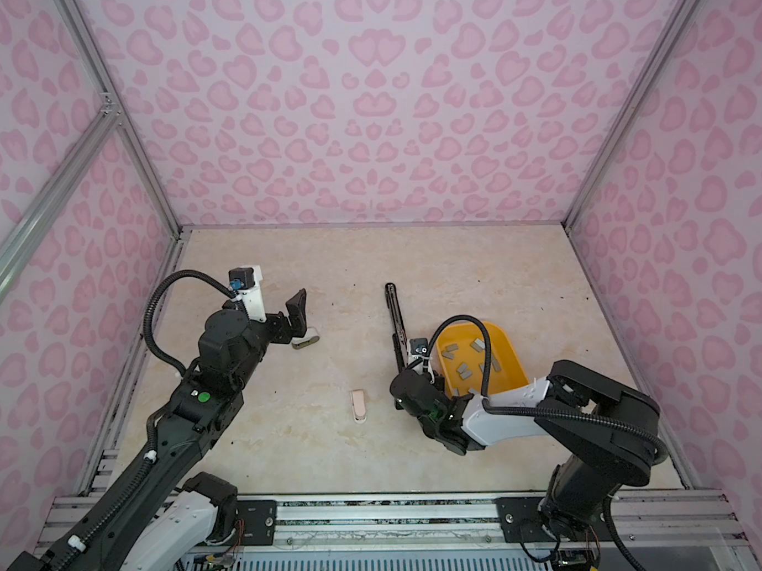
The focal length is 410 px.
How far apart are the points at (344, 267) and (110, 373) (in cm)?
61.9
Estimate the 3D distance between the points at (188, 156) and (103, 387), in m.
0.60
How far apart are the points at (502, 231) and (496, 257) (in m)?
0.10
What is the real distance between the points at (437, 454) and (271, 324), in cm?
44.4
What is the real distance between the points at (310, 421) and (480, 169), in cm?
77.5
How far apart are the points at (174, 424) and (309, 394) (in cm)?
41.7
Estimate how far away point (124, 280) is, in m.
1.02
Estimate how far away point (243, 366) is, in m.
0.61
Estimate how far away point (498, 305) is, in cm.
105.8
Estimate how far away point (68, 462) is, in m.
0.82
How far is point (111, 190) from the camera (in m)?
0.98
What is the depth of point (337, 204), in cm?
121.7
